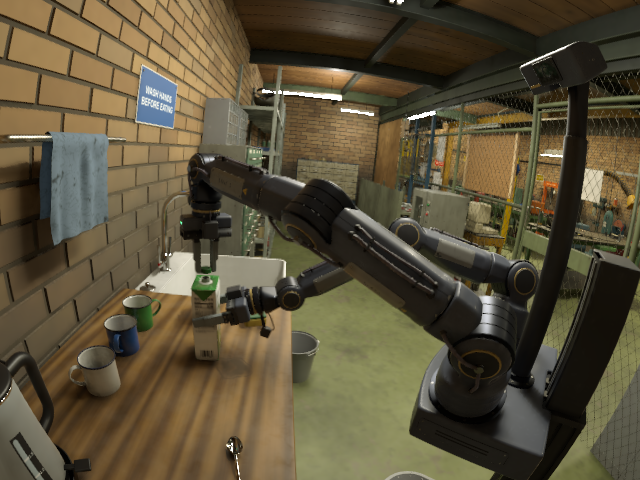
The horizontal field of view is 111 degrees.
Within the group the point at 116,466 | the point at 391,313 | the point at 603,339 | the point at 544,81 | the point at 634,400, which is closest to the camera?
the point at 116,466

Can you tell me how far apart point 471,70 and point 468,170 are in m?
1.09

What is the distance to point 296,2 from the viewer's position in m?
2.08

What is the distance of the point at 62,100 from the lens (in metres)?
0.58

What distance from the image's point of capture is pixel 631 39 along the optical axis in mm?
1039

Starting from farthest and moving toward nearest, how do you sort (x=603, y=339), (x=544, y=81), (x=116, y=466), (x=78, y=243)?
(x=78, y=243) → (x=544, y=81) → (x=603, y=339) → (x=116, y=466)

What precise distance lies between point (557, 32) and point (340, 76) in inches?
126.10

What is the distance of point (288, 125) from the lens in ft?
21.43

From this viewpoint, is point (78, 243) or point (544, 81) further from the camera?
point (78, 243)

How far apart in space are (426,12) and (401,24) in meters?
0.41

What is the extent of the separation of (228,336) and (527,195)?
237.4 centimetres

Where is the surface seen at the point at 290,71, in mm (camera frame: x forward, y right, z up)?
(4292, -421, 2405)

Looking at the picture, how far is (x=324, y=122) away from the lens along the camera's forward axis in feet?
21.59

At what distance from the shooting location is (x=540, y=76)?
488 millimetres

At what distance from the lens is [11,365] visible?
0.30 m

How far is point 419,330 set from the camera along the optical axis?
2816 mm

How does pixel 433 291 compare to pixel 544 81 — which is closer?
pixel 433 291

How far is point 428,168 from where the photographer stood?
12.627 ft

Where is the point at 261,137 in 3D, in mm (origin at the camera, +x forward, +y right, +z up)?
(6018, -1112, 1949)

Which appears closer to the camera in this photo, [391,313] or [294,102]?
[391,313]

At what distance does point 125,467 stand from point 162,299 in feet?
2.23

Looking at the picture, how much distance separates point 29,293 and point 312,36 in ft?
10.42

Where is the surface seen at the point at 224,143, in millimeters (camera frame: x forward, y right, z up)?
(1963, -601, 607)
